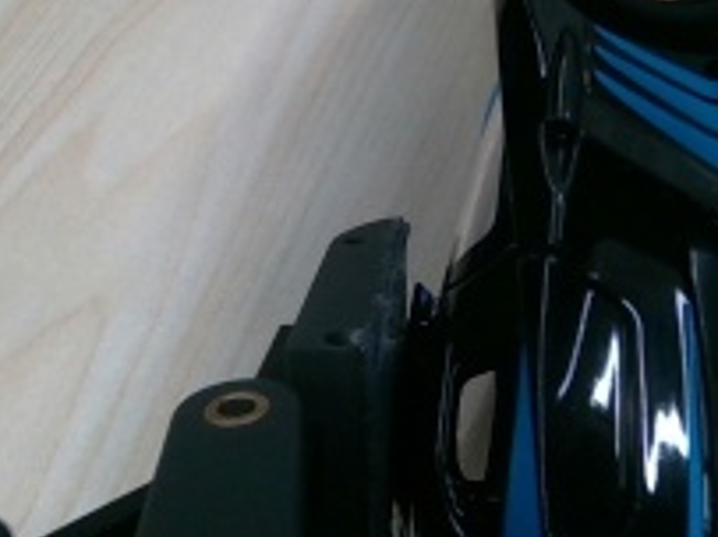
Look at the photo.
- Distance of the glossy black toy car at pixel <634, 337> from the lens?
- 6.8 centimeters from the camera.
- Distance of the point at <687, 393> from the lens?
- 6.5 centimeters from the camera.
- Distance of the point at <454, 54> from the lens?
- 15.6 centimeters from the camera.
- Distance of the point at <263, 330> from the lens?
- 14.2 centimeters from the camera.
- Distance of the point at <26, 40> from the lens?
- 17.3 centimeters from the camera.
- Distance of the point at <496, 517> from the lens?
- 7.1 centimeters from the camera.
